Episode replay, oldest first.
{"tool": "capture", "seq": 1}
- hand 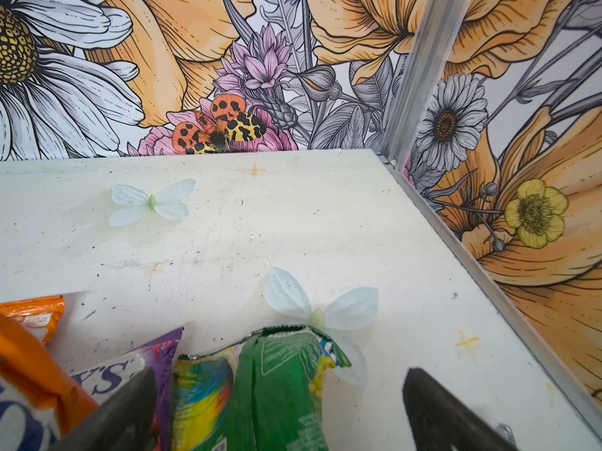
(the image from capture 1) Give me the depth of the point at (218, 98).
Close to 383 mm.

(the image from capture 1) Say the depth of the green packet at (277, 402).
That's 106 mm.

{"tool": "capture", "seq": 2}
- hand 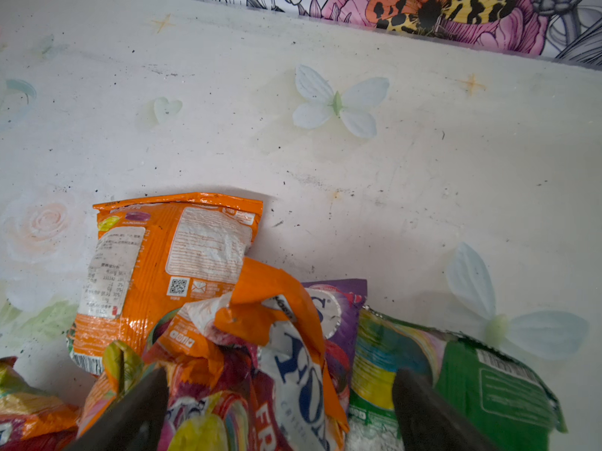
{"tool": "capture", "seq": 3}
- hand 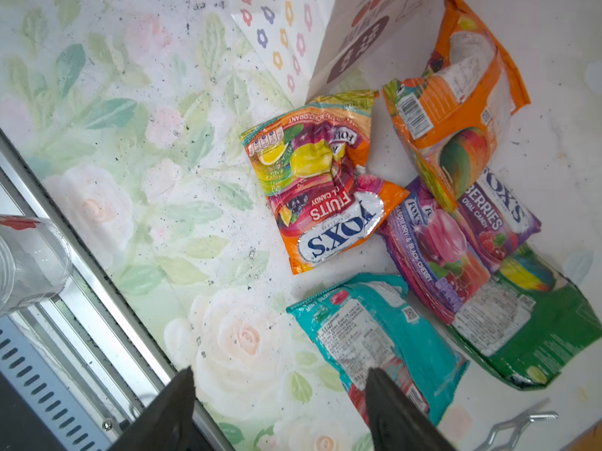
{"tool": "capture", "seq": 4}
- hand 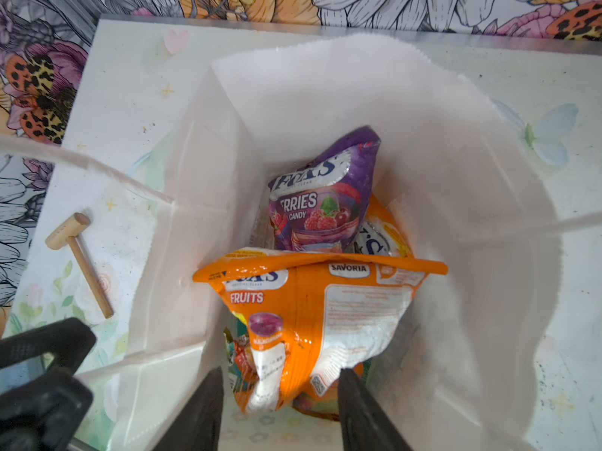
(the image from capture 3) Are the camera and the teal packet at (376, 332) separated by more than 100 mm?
Yes.

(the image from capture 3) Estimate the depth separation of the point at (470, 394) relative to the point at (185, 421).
Around 241 mm deeper.

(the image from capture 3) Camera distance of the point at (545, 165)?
I'd say 319 mm.

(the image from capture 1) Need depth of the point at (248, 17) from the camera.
Looks like 334 mm.

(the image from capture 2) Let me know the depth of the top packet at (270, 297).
97 mm, roughly.

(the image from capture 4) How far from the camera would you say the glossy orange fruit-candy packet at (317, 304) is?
Somewhere near 127 mm.

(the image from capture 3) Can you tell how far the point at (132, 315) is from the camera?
252 mm.

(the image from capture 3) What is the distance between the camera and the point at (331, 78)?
The point at (331, 78) sits about 243 mm away.

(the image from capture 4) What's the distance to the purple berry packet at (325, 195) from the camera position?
Looks like 191 mm.

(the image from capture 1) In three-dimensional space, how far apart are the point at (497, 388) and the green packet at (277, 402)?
Estimated: 177 mm.

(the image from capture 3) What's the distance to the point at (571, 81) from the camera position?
Depth: 320 mm.

